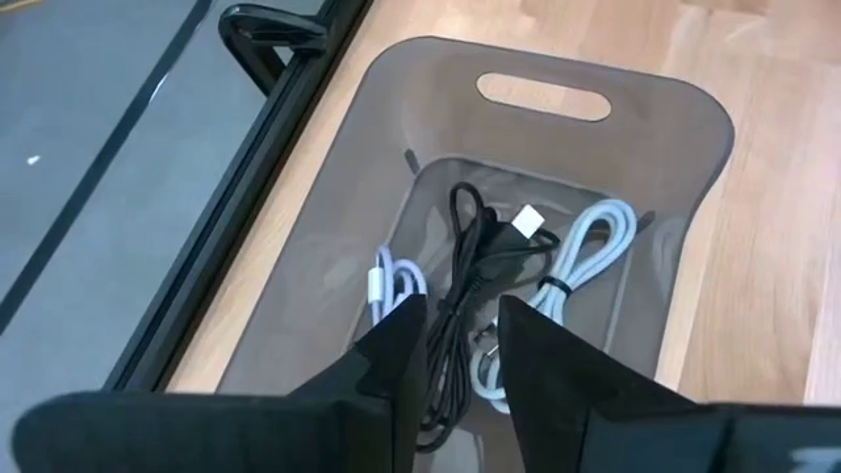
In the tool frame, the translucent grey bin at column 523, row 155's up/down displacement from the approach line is 0.8 inches up.
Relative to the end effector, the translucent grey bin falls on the right.
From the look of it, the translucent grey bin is 9.0 inches from the camera.
